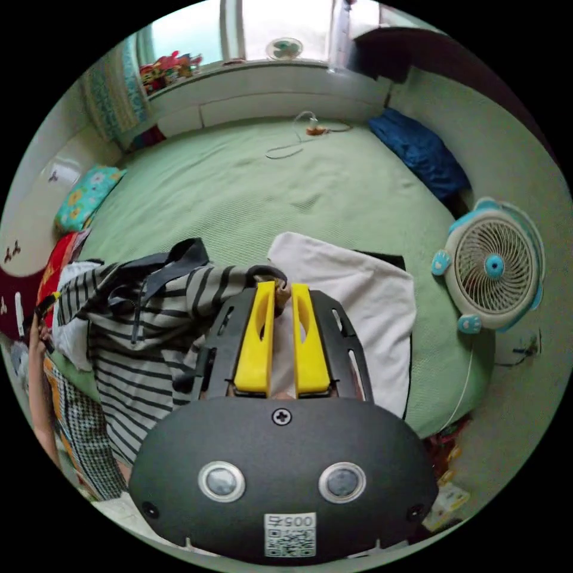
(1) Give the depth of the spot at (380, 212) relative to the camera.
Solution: 46.7 cm
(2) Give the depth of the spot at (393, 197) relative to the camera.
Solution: 50.2 cm
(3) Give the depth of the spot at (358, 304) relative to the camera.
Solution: 27.5 cm
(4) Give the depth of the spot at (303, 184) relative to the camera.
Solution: 51.5 cm
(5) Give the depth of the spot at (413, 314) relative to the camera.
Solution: 28.3 cm
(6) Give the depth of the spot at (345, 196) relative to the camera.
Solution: 49.2 cm
